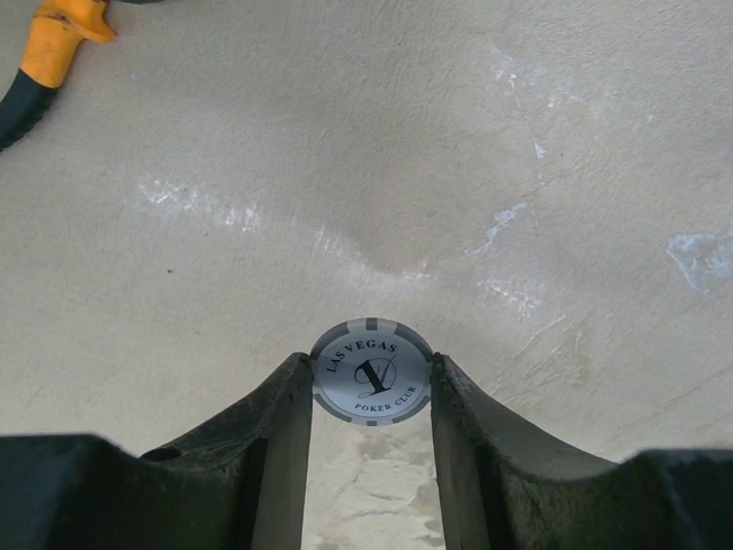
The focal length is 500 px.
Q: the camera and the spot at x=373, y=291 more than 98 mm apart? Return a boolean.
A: true
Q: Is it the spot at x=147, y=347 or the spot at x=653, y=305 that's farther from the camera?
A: the spot at x=147, y=347
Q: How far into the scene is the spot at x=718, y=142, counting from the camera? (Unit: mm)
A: 174 mm
